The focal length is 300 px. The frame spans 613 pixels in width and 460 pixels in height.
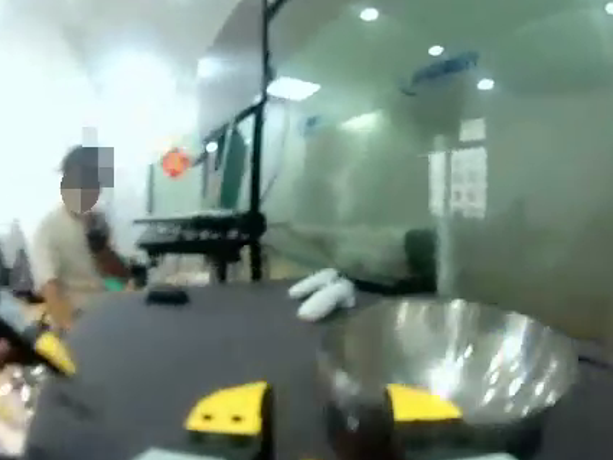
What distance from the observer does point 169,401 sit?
239 millimetres

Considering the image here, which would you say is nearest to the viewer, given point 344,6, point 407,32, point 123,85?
point 407,32

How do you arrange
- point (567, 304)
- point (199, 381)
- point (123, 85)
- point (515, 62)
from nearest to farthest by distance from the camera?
point (199, 381) < point (567, 304) < point (515, 62) < point (123, 85)

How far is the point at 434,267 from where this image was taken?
0.65 m

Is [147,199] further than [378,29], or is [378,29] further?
[147,199]

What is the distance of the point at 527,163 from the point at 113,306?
817mm

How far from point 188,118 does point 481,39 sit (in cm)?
356.2

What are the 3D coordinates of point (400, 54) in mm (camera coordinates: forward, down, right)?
(686, -474, 240)

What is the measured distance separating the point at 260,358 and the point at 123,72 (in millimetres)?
3825

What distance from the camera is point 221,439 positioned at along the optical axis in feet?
0.21

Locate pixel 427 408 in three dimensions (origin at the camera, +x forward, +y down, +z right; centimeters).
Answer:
(8.0, 5.8, 3.9)

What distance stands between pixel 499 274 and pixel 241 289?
558 millimetres

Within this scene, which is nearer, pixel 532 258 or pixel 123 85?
pixel 532 258

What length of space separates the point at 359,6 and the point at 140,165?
3548mm

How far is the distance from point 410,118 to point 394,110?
6.8cm

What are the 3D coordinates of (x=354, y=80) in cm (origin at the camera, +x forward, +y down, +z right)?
(87.1, -47.7, 14.3)

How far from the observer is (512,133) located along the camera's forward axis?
1.464 ft

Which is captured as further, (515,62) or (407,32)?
(407,32)

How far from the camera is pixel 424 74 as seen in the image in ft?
2.04

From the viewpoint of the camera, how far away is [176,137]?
347.9cm

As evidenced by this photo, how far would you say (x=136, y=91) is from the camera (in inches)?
117.10

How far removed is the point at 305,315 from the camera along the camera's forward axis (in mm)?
480

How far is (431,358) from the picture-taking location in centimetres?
25.3
